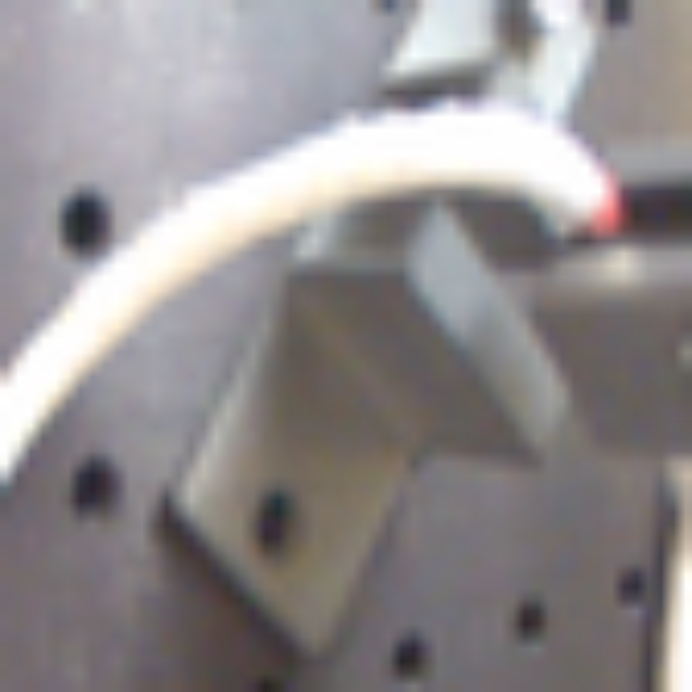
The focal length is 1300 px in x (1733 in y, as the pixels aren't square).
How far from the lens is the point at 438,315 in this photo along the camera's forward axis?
15.3cm

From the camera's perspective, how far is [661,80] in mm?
221

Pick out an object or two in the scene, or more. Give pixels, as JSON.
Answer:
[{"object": "held cable", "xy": [142, 265]}]

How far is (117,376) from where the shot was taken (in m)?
0.159

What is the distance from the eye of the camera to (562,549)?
0.208m

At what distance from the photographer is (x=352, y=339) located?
17.0 centimetres

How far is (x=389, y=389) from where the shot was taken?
0.174 metres

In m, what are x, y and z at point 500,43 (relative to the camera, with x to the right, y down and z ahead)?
(0.023, -0.034, 0.193)

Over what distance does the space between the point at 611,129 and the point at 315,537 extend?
3.06 inches

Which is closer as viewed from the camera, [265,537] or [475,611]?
[265,537]

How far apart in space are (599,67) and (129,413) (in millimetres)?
95

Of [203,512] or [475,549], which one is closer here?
[203,512]

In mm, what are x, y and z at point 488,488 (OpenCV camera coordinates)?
(22, 16, 198)

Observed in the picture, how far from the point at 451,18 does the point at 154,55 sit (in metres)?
0.048

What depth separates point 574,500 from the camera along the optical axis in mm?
210

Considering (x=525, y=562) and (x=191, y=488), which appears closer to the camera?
(x=191, y=488)

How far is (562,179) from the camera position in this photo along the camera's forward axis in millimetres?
130

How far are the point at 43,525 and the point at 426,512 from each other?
61mm
